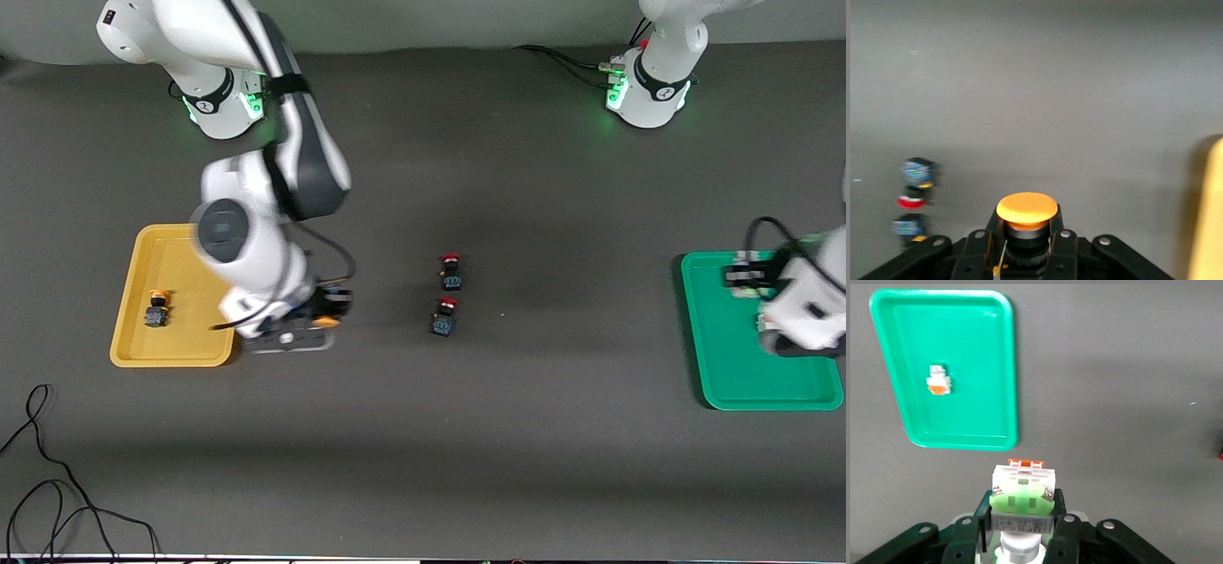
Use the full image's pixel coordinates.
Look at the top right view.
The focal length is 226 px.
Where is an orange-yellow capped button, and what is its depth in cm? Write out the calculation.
Pixel: (1027, 209)
Edge pixels: (996, 207), (1056, 212)
Size in pixels = √((1056 − 996)² + (212 − 207)²) = 60 px
True size ≈ 3.8 cm
Distance from the camera = focal length × true size ÷ size in pixels = 226 × 3.8 ÷ 60 = 14.3 cm
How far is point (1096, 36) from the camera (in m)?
0.319
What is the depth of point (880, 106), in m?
0.368
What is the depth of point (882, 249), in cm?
41.3
